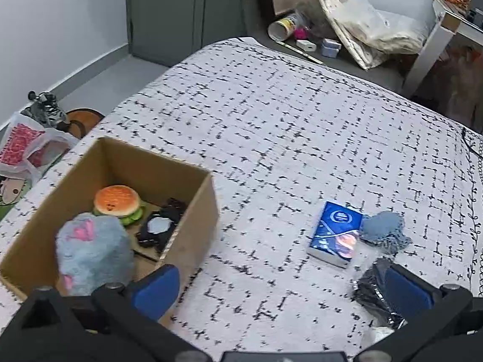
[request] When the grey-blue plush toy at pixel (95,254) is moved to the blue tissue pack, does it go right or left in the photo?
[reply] right
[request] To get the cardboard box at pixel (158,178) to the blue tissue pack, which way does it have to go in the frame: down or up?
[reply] down
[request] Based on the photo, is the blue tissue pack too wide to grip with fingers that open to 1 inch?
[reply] Yes.
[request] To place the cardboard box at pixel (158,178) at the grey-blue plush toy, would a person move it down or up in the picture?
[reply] down
